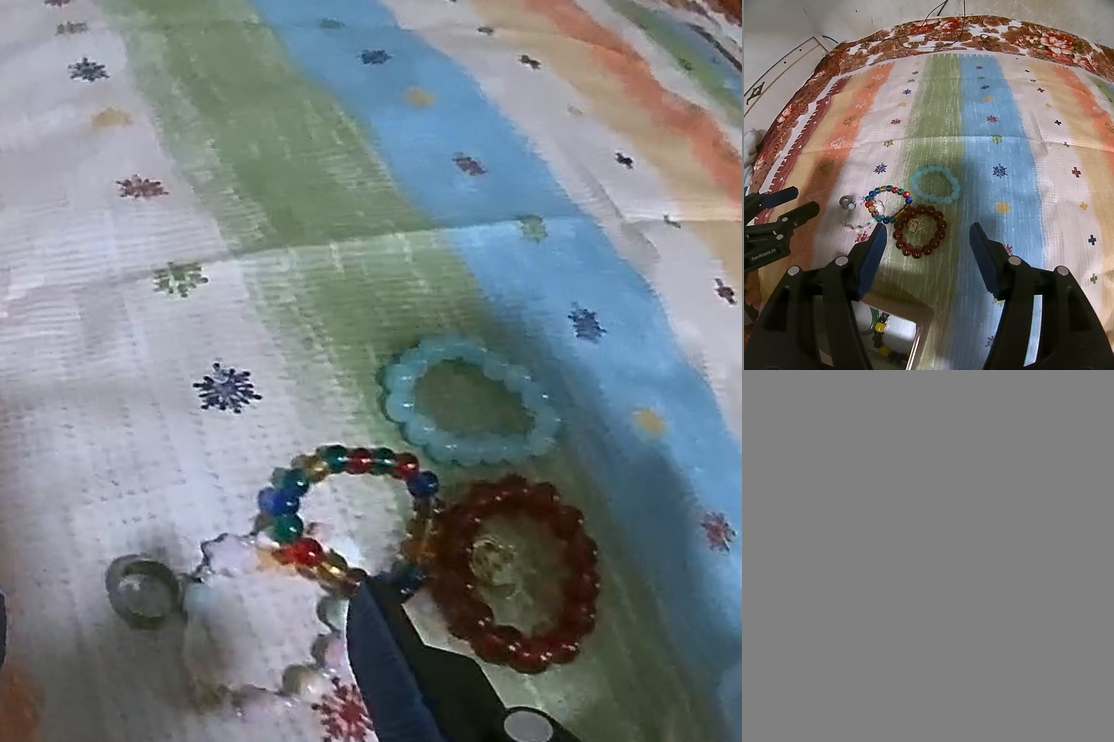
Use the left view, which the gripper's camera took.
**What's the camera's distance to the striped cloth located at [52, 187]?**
27.5 cm

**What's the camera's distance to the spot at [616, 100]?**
52.2 cm

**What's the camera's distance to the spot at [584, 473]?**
27.3 cm

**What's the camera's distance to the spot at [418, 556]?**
22.6 cm

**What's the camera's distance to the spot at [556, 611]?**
23.2 cm

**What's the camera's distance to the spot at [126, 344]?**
23.8 cm

